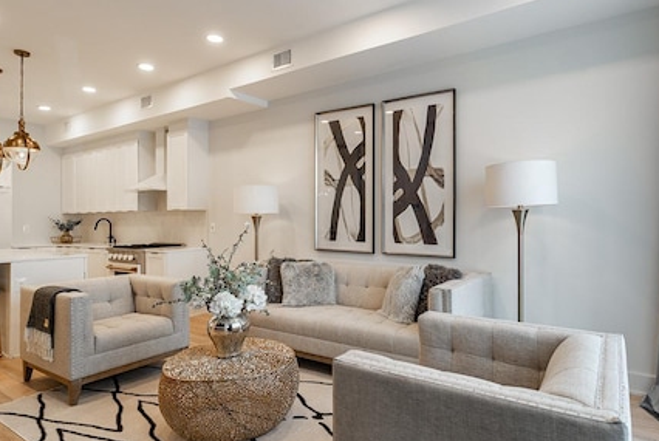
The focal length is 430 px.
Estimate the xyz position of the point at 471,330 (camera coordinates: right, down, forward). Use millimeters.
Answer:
(708, 543, 2086)

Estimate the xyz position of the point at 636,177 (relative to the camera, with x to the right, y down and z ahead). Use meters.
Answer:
(2.20, -0.31, 2.90)

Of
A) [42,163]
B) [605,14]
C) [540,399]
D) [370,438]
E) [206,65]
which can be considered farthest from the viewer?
[42,163]

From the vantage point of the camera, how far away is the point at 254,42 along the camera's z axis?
4.31 metres

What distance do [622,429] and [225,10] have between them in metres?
3.80

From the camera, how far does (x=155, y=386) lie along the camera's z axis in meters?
3.48

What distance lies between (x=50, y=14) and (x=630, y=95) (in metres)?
4.60

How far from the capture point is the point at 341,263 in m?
4.29

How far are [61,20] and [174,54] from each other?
101 centimetres

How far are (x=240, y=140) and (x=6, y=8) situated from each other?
2.54m

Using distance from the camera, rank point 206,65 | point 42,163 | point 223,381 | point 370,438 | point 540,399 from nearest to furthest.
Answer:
point 540,399, point 370,438, point 223,381, point 206,65, point 42,163

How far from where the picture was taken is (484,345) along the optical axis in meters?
2.03

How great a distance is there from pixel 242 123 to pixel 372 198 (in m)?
2.28

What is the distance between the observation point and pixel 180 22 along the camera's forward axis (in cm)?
390

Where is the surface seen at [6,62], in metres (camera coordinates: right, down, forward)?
(-3.38, -1.67, 4.94)

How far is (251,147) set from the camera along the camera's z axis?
5.58 m

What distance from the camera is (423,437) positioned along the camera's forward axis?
1359 mm

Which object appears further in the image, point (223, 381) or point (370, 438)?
point (223, 381)

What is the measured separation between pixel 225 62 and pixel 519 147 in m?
3.26

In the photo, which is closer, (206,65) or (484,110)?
(484,110)

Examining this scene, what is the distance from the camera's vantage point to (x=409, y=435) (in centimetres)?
139

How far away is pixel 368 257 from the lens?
4423mm

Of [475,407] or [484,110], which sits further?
[484,110]
